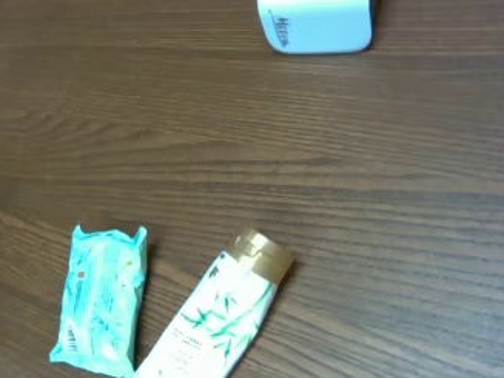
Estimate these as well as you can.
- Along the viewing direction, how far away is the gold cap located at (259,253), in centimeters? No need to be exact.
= 36
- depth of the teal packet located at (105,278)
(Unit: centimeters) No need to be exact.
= 43
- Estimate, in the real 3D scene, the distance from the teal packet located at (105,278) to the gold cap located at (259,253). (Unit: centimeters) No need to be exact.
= 14
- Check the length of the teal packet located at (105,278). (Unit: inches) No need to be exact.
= 5
